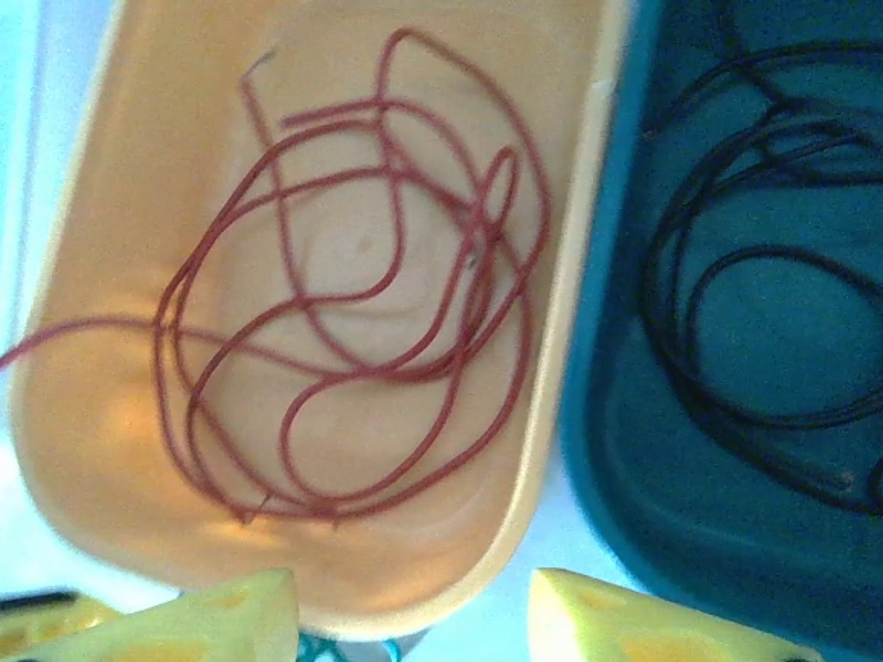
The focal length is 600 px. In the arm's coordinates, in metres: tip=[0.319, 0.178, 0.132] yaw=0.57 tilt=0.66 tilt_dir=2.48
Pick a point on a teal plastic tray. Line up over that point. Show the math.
Teal plastic tray: at (716, 537)
Going straight down, the gripper lands at: (468, 554)
Gap right in the image: about 0.070 m
Gap up in the image: about -0.001 m
Image right, in the arm's axes = (cos(yaw), sin(yaw)) = (cos(0.57), sin(0.57)) = (0.842, 0.540)
Image up, in the arm's axes = (-sin(yaw), cos(yaw)) = (-0.540, 0.842)
Move = gap right * image right + gap up * image up = 0.070 * (0.842, 0.540) + (-0.001) * (-0.540, 0.842) = (0.059, 0.037) m
Target = tip + move = (0.319, 0.178) + (0.059, 0.037) = (0.378, 0.215) m
Distance to move = sqrt(0.059^2 + 0.037^2) = 0.070 m
Already lined up (within 0.02 m)? 0.070 >= 0.02, so no
